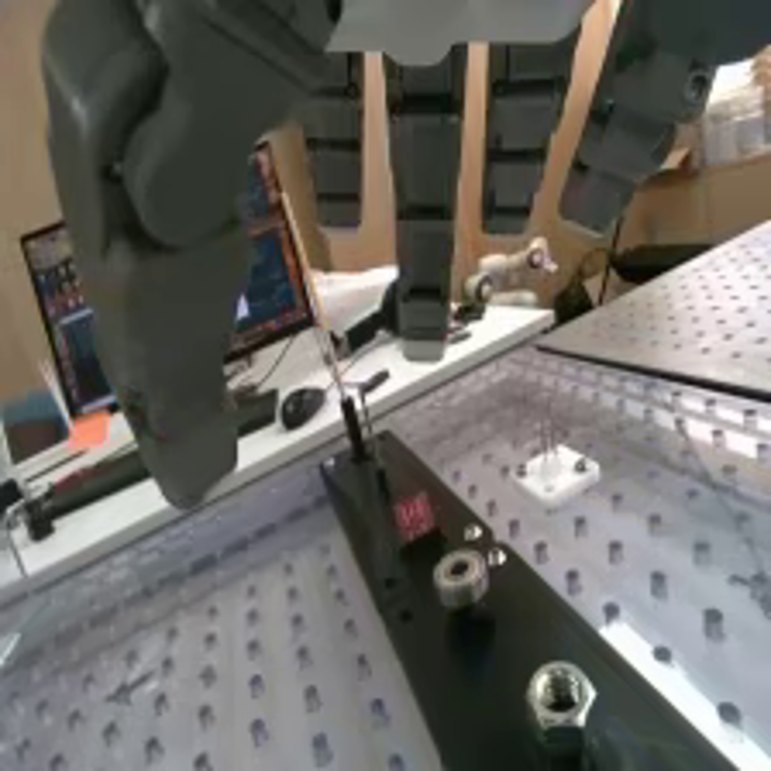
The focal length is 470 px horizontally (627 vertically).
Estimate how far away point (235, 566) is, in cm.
33.2
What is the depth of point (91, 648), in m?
0.303
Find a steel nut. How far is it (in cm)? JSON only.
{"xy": [559, 696], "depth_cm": 14.5}
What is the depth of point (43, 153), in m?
2.285
